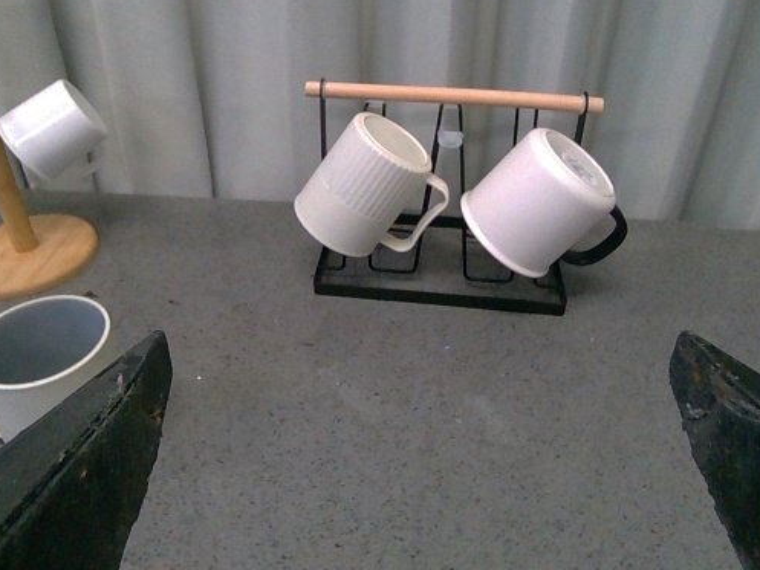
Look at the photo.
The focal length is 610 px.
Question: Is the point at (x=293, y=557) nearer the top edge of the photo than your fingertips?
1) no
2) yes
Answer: 1

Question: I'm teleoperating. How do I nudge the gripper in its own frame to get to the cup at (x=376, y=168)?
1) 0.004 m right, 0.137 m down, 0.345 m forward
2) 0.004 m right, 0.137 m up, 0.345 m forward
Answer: 1

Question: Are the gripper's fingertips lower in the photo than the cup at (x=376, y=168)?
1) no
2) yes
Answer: 2

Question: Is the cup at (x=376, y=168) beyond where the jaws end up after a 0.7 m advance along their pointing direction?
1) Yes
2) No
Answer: 2

